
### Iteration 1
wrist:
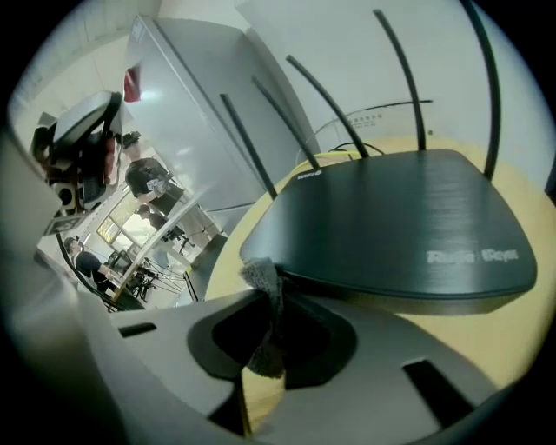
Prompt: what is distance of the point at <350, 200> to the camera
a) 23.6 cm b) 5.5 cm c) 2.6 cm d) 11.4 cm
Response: d

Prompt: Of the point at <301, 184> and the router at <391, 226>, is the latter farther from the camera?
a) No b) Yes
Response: a

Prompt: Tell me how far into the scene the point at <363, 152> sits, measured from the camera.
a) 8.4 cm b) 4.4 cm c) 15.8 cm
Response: c


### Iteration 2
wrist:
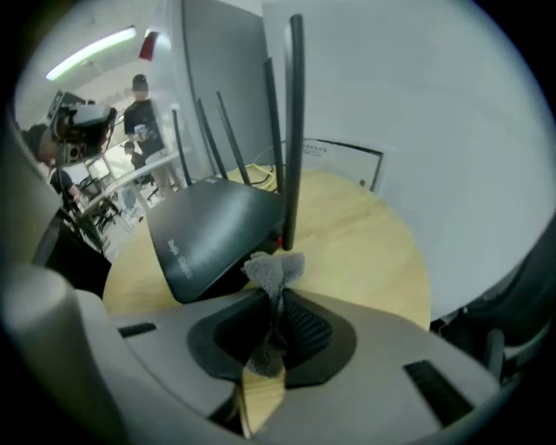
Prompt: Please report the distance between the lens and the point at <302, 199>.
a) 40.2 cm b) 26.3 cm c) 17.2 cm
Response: b

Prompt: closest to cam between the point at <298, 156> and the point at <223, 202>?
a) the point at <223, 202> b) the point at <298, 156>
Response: b


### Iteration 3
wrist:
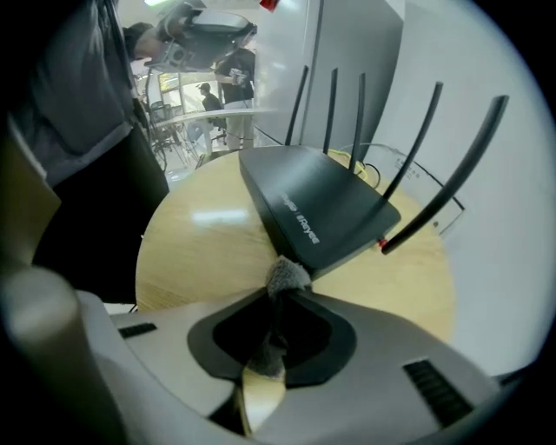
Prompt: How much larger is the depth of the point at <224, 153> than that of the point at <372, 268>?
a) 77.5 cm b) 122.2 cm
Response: a

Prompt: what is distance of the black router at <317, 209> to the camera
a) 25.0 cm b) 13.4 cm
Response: b

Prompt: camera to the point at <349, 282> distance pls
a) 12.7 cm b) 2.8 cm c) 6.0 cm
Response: a

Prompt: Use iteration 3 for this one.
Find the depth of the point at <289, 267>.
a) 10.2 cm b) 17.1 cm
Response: a

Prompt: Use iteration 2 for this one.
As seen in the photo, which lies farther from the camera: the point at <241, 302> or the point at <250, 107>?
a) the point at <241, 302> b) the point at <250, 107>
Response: b

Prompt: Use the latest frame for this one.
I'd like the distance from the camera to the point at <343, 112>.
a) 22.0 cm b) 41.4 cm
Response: b

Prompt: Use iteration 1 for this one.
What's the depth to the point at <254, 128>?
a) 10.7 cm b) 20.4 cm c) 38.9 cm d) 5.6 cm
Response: c

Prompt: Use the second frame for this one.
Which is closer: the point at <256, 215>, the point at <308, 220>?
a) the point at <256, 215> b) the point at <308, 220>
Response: a

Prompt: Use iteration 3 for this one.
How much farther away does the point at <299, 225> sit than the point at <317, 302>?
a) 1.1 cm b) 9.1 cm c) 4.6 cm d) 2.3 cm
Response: c

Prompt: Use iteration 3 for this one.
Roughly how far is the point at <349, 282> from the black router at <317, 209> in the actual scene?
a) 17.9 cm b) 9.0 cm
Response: b

